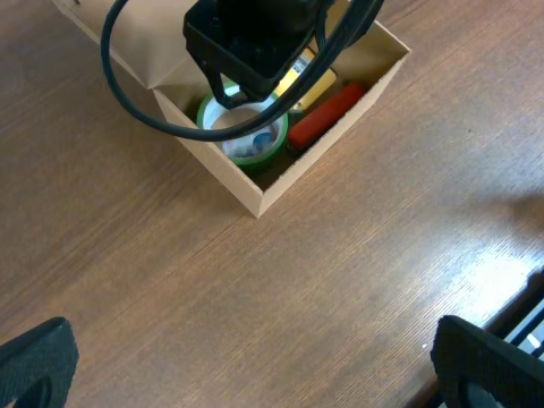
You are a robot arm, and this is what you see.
Horizontally, is the box at (149, 41) on the left of the gripper?
A) No B) Yes
B
Going straight, would the gripper go more than 2 cm wide of the green tape roll at (252, 151)?
A) No B) Yes
B
With the green tape roll at (252, 151) as the fixed target, is the box at (149, 41) moved down or up in the image?
A) down B) up
A
